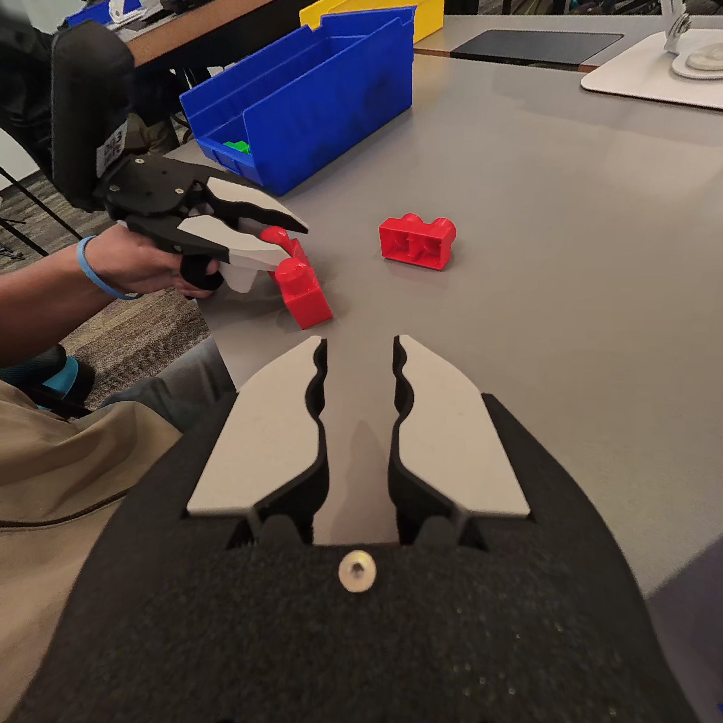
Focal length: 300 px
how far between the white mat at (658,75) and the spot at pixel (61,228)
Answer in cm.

378.8

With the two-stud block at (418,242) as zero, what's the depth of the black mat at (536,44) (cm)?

21.0

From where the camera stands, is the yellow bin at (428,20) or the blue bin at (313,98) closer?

blue bin

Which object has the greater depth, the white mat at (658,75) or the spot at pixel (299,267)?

white mat at (658,75)

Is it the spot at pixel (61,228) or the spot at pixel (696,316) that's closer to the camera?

spot at pixel (696,316)

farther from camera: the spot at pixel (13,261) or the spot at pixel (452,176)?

spot at pixel (13,261)

